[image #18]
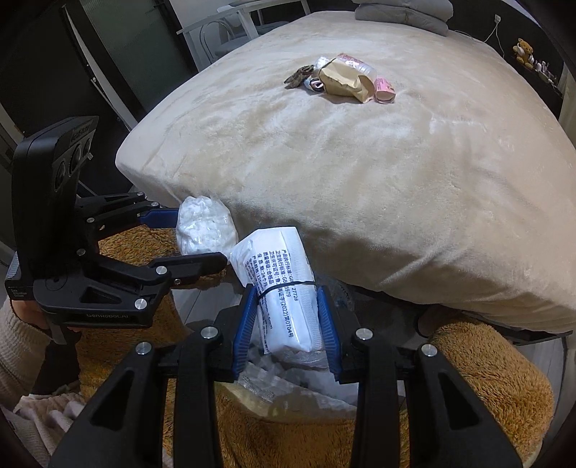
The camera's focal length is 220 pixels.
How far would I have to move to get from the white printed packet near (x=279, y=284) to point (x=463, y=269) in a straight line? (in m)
The estimated distance from point (x=463, y=269) to the white printed packet near (x=279, y=284) is 0.240 m.
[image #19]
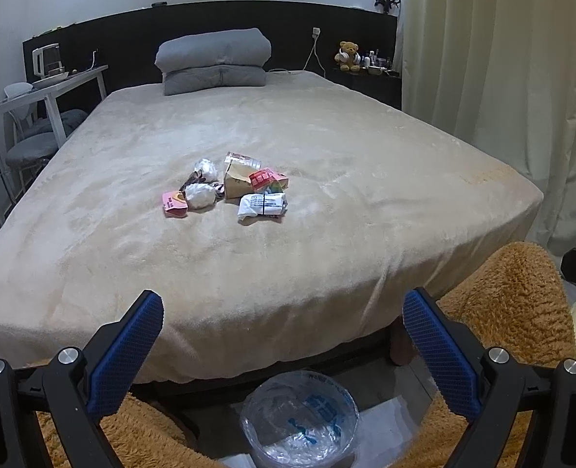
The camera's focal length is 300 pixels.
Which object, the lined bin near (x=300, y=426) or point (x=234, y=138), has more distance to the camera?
Of the lined bin near (x=300, y=426) and point (x=234, y=138), the more remote from the camera is point (x=234, y=138).
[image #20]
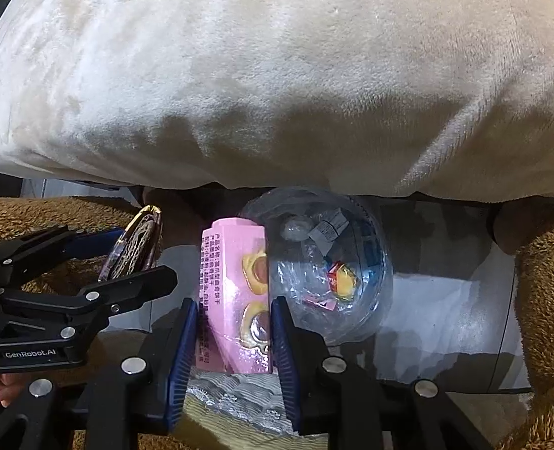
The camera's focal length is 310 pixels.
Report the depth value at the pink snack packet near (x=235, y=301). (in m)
The distance from the camera to the pink snack packet near (x=235, y=301) is 0.111 m.
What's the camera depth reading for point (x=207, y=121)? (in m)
The camera is separated from point (x=207, y=121) by 0.175 m.
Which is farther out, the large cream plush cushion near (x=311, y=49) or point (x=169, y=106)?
Looking at the large cream plush cushion near (x=311, y=49) and point (x=169, y=106), the one further back is point (x=169, y=106).
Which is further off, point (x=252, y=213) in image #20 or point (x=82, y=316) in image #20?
Out of point (x=252, y=213) in image #20 and point (x=82, y=316) in image #20, the one further from the camera is point (x=252, y=213) in image #20.
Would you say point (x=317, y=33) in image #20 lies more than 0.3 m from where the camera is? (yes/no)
No
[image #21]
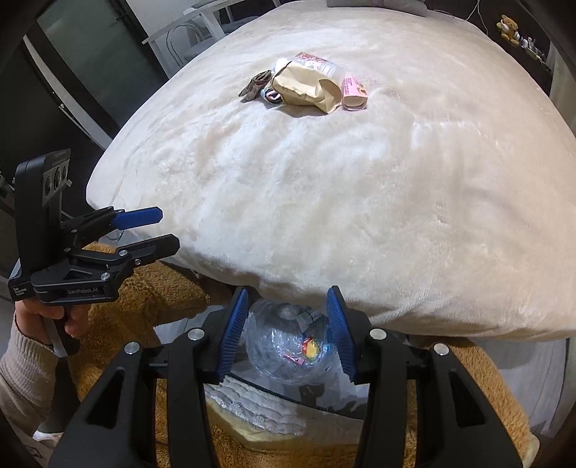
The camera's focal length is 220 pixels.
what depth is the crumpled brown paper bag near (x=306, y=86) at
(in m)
The crumpled brown paper bag near (x=306, y=86) sits 0.251 m from the camera.
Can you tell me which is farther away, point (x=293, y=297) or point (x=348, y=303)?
Of point (x=293, y=297) and point (x=348, y=303), the more distant from the viewpoint is point (x=293, y=297).
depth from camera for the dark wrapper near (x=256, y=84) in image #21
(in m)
The camera sees the dark wrapper near (x=256, y=84) in image #21 at a depth of 0.299 m.
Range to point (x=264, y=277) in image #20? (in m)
From the lens, point (x=264, y=277) in image #20 is about 0.121 m away.
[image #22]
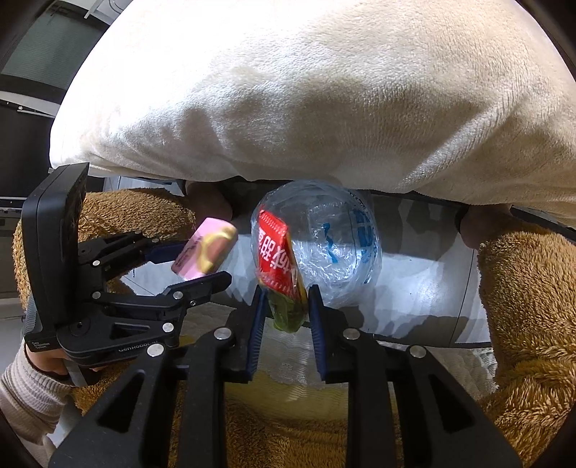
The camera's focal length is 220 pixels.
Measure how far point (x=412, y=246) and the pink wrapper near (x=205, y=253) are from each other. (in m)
Point (x=412, y=246) and the pink wrapper near (x=205, y=253) sit about 0.456 m from each other.
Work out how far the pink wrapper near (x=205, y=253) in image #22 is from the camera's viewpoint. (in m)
The camera is separated from the pink wrapper near (x=205, y=253) in image #22 by 0.166 m.
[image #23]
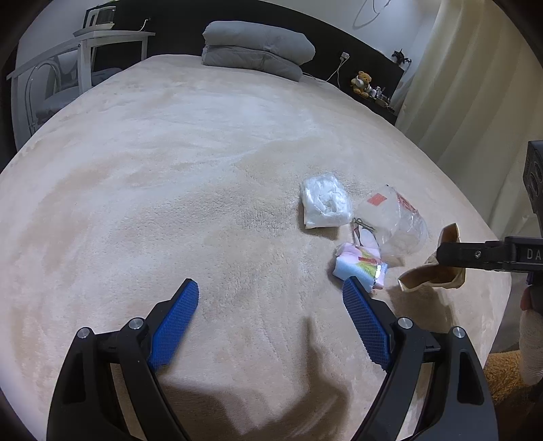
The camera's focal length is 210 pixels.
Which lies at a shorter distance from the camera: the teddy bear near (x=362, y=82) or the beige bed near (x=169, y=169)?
Of the teddy bear near (x=362, y=82) and the beige bed near (x=169, y=169), the lower depth value goes to the beige bed.
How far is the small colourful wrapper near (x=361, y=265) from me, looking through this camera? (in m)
Along the camera's viewing axis, the small colourful wrapper near (x=361, y=265) is 0.163 m out.
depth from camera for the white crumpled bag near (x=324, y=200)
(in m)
Measured from the camera, the white crumpled bag near (x=324, y=200) is 0.195 m away.
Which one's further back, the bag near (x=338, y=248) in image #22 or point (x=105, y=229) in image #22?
Of the bag near (x=338, y=248) in image #22 and point (x=105, y=229) in image #22, the one sitting further away is the bag near (x=338, y=248) in image #22.
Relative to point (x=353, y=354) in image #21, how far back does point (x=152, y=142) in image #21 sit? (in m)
The depth gap between point (x=353, y=354) in image #21 and the farther point (x=152, y=142) in image #21 is 0.273 m.
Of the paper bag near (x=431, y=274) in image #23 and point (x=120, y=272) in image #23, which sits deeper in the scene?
Out of the paper bag near (x=431, y=274) in image #23 and point (x=120, y=272) in image #23, the one further from the camera is the paper bag near (x=431, y=274) in image #23.
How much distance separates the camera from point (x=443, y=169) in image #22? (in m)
The depth of point (x=443, y=169) in image #22 is 0.111 m.
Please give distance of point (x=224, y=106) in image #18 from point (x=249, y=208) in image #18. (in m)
The real-world distance between point (x=224, y=106) in image #18 and point (x=249, y=208) in image #18 is approximately 0.242 m.
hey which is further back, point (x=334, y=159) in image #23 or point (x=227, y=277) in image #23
Out of point (x=334, y=159) in image #23 and point (x=227, y=277) in image #23, the one further from the camera is point (x=334, y=159) in image #23.
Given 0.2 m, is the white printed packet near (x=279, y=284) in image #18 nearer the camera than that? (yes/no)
Yes
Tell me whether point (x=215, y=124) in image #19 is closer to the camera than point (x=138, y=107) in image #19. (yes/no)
Yes
